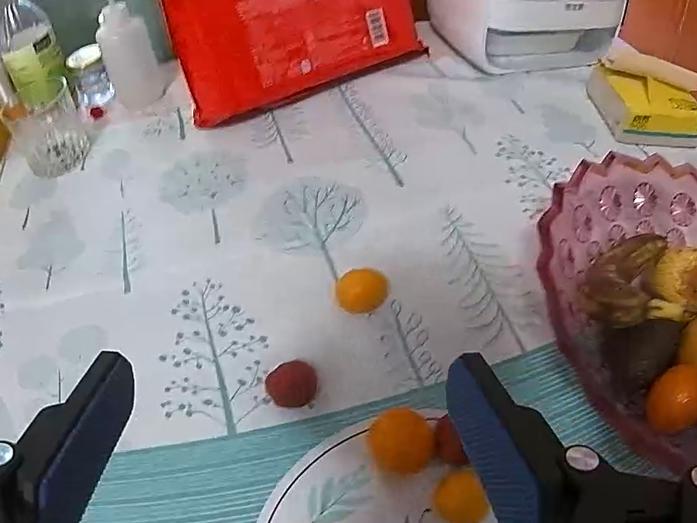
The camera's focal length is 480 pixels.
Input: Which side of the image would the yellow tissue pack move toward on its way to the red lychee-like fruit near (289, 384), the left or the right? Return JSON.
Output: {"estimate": "left"}
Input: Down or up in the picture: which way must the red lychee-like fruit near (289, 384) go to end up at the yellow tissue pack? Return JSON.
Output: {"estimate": "up"}
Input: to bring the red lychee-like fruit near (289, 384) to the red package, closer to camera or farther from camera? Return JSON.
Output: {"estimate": "farther"}
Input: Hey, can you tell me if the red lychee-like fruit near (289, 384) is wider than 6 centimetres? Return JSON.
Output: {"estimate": false}
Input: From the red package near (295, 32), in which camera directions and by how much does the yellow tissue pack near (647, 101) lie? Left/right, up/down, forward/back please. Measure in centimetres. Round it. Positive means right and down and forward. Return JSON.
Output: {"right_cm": 38, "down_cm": 6, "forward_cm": -7}
